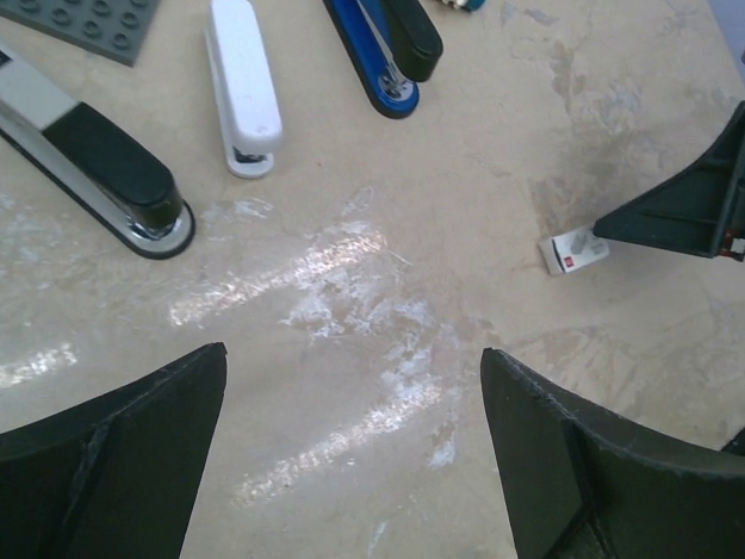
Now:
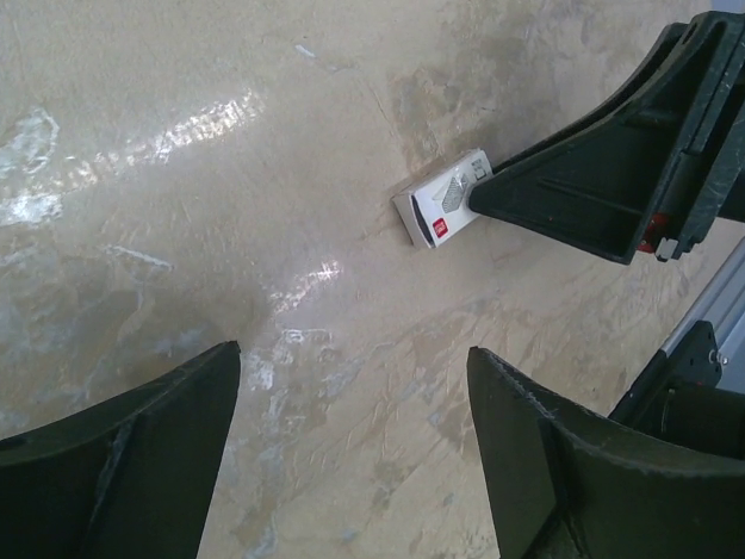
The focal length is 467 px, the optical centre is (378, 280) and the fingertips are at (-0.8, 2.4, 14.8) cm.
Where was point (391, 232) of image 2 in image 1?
[531, 269]
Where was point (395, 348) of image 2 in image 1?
[532, 345]
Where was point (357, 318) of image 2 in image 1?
[509, 318]
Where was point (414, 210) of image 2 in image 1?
[553, 247]
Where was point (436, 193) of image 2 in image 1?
[567, 241]
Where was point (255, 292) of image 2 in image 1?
[452, 288]
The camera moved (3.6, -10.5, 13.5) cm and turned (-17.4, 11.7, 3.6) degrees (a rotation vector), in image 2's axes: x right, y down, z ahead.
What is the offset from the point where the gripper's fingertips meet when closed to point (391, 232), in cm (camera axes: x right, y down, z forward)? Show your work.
In image 1: (531, 269)
Lens distortion: small
Without the rotation = (531, 269) rotated by (17.4, -11.7, -3.6) degrees = (430, 118)
Parallax in y = 118 - 232 = -114 px
Pixels from centre = 118 - 280 = -162 px
Depth = (focal length * move down - pixels from centre * move ahead) / parallax = (467 * (-10.5) - (-162) * 13.5) / (-114) = (-4903.5 - (-2187)) / (-114) = -2716.5 / (-114) = 23.8 cm
Right of the camera = (x - centre x) * depth / focal length = (391 - 378) * 23.8 / 467 = 0.7 cm
Down from the camera = (y - centre y) * depth / focal length = (232 - 280) * 23.8 / 467 = -2.4 cm
From the fingertips = (right, down, depth) - fingertips = (0.7, -2.4, 23.8) - (-0.8, 2.4, 14.8) = (1.5, -4.8, 9.0) cm
Between the fingers? no
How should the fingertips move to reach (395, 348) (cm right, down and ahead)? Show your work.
In image 1: (532, 345)
Lens distortion: small
Without the rotation = (532, 345) rotated by (17.4, -11.7, -3.6) degrees = (431, 195)
Parallax in y = 195 - 348 = -153 px
Pixels from centre = 195 - 280 = -85 px
Depth = (focal length * move down - pixels from centre * move ahead) / parallax = (467 * (-10.5) - (-85) * 13.5) / (-153) = (-4903.5 - (-1147.5)) / (-153) = -3756 / (-153) = 24.5 cm
Right of the camera = (x - centre x) * depth / focal length = (395 - 378) * 24.5 / 467 = 0.9 cm
Down from the camera = (y - centre y) * depth / focal length = (348 - 280) * 24.5 / 467 = 3.6 cm
From the fingertips = (right, down, depth) - fingertips = (0.9, 3.6, 24.5) - (-0.8, 2.4, 14.8) = (1.7, 1.2, 9.7) cm
Between the fingers? no
